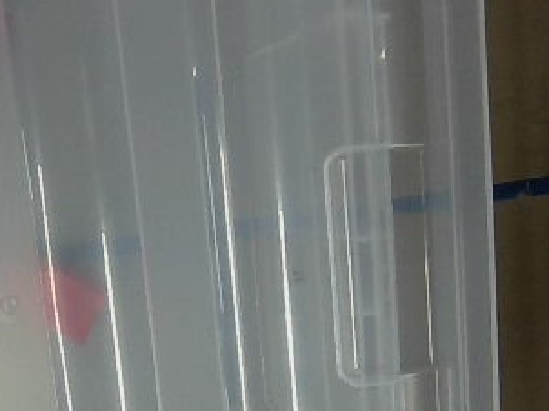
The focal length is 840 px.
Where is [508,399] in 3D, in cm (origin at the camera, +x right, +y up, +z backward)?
(13.6, -11.3, -50.1)

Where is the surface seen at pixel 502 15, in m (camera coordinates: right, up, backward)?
(0.121, 0.101, -0.483)

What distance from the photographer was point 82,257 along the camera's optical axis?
33.2 centimetres

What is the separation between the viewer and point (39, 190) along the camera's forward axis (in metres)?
0.327

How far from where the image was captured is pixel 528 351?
50.0 cm

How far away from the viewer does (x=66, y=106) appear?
326mm

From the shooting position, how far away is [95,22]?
0.325 meters

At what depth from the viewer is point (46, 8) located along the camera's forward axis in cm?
32.2

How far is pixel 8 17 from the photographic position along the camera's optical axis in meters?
0.320

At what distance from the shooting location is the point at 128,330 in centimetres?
33.7

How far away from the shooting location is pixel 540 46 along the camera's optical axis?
1.595 ft

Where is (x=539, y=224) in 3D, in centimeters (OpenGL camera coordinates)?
(14.7, -1.2, -49.4)
